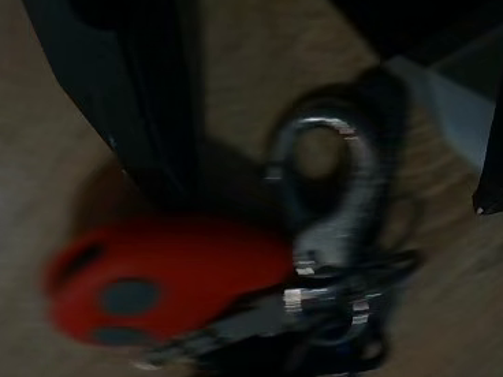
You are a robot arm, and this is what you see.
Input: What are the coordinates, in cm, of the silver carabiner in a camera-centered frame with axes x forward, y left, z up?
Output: (11.9, -0.7, 0.6)
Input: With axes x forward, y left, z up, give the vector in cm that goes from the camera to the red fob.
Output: (9.9, 2.7, -0.2)
